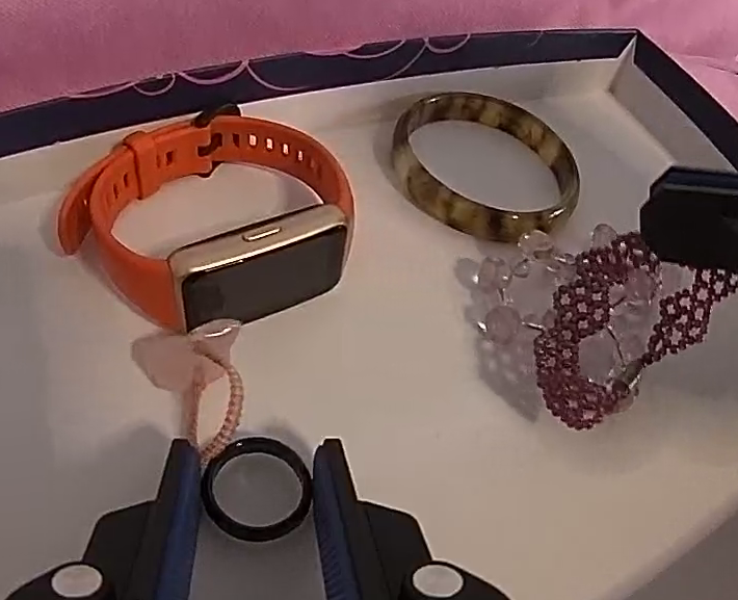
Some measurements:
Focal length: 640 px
Prompt: Give the depth of point (387, 215) relative to the camera. Report lengths in millimetres. Number only.
Response: 181

Prompt: By what amount is point (6, 44) deeper than point (87, 512)? Report lengths in millimetres. Number only.
Response: 72

Prompt: What's the depth of point (535, 368) in this frame? Report lengths in millimetres. Number only.
Response: 160

Prompt: I'd like to know the distance between point (335, 298) and point (535, 368). Report lengths in millimetres. Number only.
Response: 55

